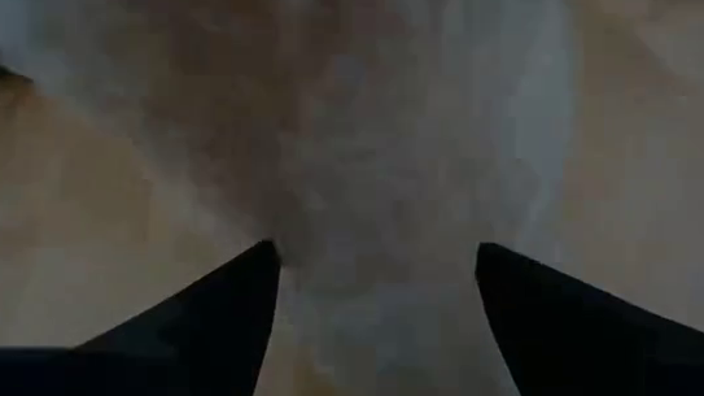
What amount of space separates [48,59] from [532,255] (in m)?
0.248

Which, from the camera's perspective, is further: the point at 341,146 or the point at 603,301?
the point at 341,146

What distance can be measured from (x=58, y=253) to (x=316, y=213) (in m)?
0.099

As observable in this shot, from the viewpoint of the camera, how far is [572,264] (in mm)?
131

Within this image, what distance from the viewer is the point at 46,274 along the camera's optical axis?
14.9cm

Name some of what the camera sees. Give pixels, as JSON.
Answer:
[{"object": "plastic sheet", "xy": [399, 120]}]

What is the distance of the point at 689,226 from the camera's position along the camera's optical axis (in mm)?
135

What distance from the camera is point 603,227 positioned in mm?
138

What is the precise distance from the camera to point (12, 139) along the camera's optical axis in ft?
0.650

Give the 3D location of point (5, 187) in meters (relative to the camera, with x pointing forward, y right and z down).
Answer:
(0.178, -0.153, -0.005)

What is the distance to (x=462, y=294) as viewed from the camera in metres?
0.127

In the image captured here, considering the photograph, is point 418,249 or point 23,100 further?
point 23,100

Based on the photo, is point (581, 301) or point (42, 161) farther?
point (42, 161)

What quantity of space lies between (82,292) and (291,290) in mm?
75

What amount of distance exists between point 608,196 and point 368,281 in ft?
0.285

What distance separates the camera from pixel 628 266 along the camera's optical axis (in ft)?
0.424

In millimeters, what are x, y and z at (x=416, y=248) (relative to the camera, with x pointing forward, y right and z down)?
(137, 21, 16)

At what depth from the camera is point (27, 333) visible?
5.33 inches
